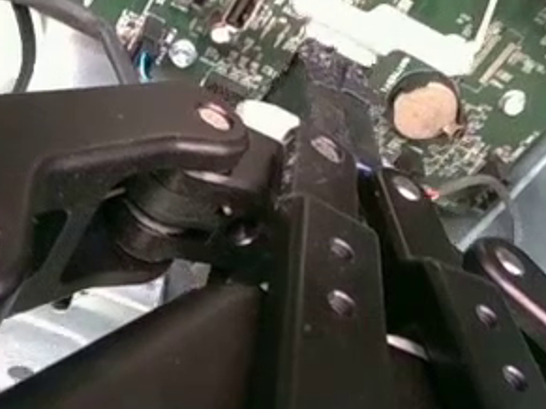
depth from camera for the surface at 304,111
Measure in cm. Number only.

14.5

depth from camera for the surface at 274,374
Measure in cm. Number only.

7.2

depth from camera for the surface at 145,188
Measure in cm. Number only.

11.0

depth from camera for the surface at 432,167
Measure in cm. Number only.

24.2

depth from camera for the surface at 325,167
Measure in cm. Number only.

12.4

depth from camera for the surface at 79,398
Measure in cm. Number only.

6.5

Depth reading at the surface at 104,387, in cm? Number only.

6.7

